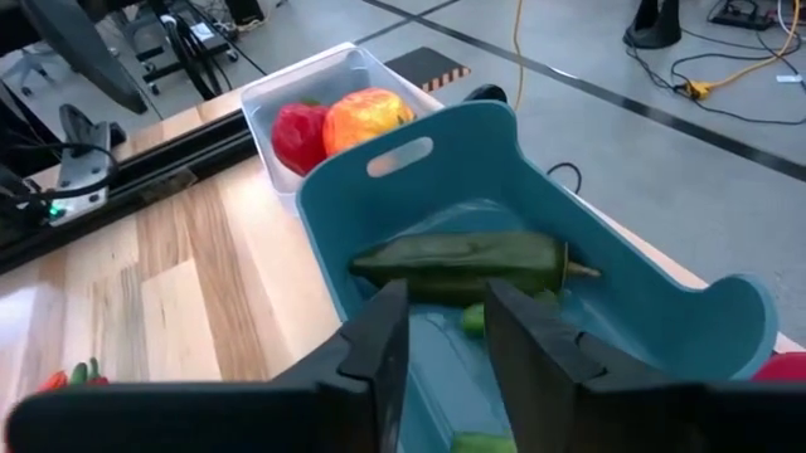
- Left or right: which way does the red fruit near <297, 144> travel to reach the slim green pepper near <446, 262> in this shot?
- right
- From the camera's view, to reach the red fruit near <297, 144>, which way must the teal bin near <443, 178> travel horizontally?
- left
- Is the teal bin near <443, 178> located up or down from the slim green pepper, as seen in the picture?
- up
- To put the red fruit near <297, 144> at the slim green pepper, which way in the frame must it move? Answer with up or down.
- down
